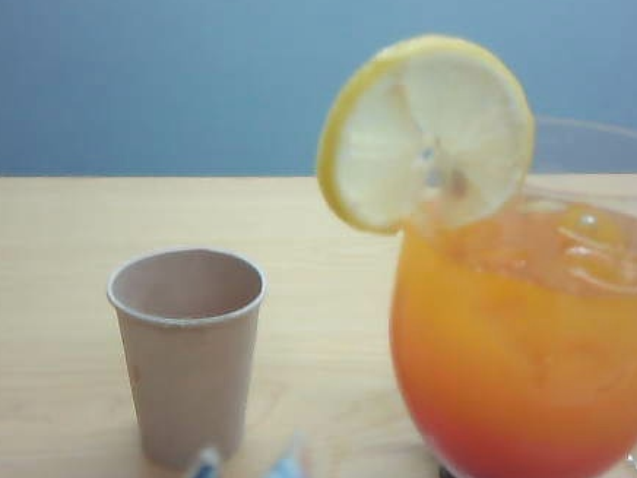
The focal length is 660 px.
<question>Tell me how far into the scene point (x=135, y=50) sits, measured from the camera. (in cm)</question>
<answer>156.1</answer>
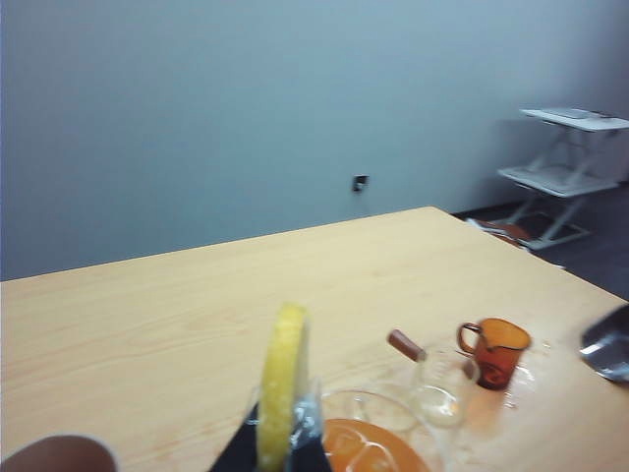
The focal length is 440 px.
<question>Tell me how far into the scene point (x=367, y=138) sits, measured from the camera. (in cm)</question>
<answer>226.2</answer>
